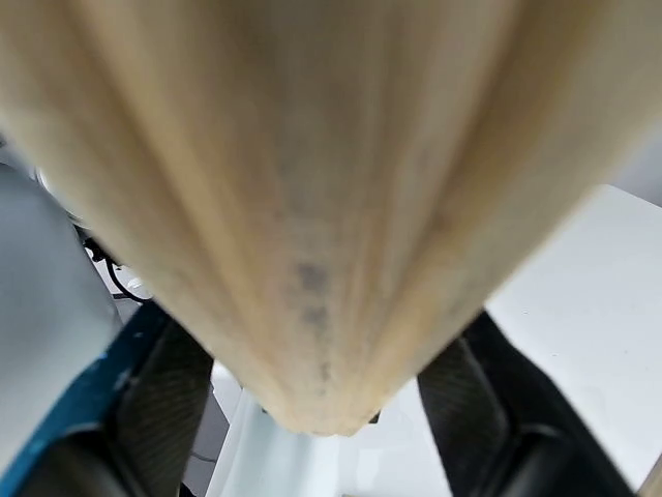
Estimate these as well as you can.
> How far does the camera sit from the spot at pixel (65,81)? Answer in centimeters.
That's 6.1 centimeters.
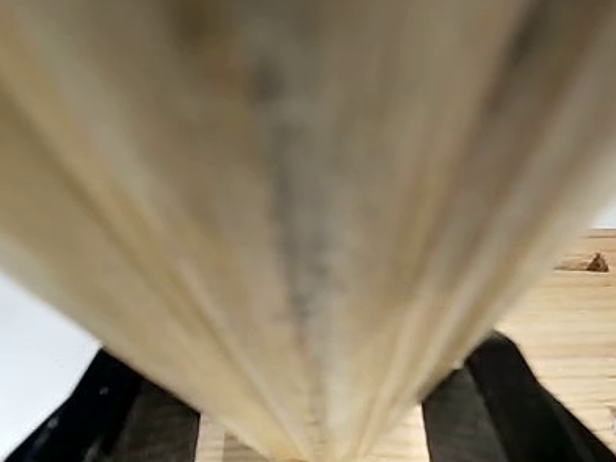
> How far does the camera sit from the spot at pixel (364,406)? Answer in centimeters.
That's 7.6 centimeters.
